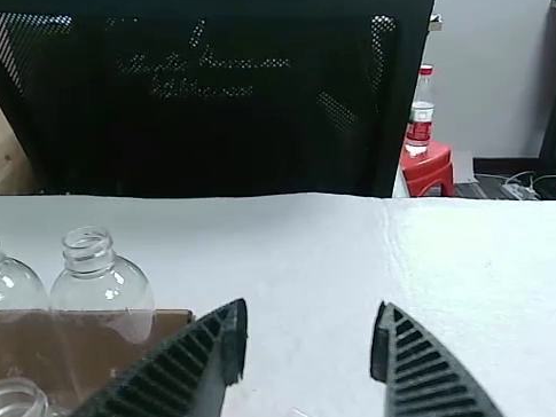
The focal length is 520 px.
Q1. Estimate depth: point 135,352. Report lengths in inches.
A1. 9.6 inches, roughly.

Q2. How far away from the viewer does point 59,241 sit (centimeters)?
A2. 43.9 centimeters from the camera.

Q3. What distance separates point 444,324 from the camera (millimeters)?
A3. I'd estimate 340 millimeters.

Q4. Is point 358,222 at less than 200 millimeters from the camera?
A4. Nope

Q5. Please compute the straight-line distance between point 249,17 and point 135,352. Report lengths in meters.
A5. Around 0.376 meters.

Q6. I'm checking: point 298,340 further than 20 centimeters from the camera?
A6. Yep

